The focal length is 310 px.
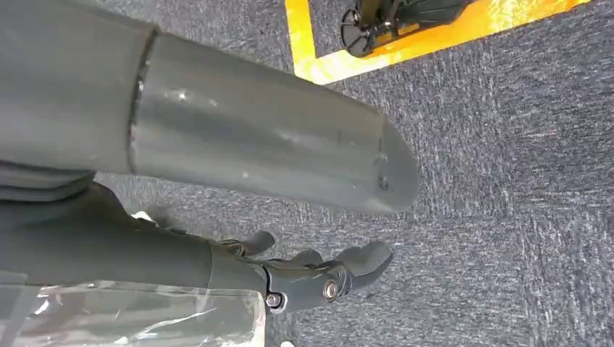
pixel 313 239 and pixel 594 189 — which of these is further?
pixel 313 239

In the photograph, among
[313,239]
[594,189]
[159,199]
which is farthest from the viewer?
[159,199]

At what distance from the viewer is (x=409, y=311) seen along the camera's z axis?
0.63 m

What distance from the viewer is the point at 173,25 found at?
3.025 ft

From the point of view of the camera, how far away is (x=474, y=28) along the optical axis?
512mm

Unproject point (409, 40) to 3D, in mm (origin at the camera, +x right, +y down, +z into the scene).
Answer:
(187, -249, 571)

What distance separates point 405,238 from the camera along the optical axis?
0.62 metres

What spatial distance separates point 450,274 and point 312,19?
0.59 meters

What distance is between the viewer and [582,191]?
0.46 meters

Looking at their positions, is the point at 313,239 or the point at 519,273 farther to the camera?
the point at 313,239

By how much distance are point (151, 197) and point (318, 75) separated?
0.72 m

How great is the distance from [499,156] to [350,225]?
310mm

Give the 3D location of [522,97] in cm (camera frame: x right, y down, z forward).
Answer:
(33.7, -12.2, 48.7)

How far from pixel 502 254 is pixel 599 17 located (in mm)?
373

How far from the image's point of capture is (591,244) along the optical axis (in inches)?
18.28

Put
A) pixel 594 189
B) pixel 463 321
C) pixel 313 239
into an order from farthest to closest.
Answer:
pixel 313 239 → pixel 463 321 → pixel 594 189

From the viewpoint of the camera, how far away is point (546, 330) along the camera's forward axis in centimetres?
50.9

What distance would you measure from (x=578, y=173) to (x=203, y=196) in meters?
0.84

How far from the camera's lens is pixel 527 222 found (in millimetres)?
504

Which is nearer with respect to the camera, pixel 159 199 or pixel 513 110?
pixel 513 110

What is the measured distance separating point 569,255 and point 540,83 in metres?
0.27

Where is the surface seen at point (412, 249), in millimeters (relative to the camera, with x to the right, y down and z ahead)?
(205, 144, 611)

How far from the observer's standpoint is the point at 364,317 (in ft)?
2.24
